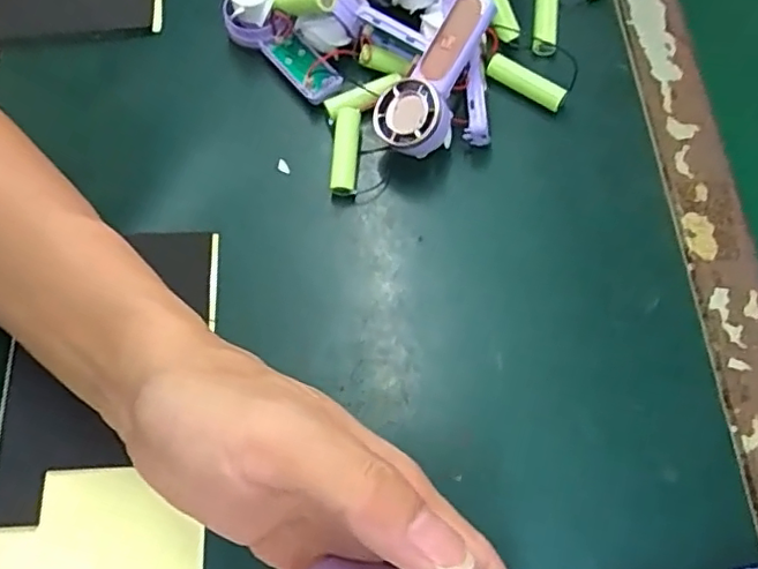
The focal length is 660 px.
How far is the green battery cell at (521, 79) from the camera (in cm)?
40.5
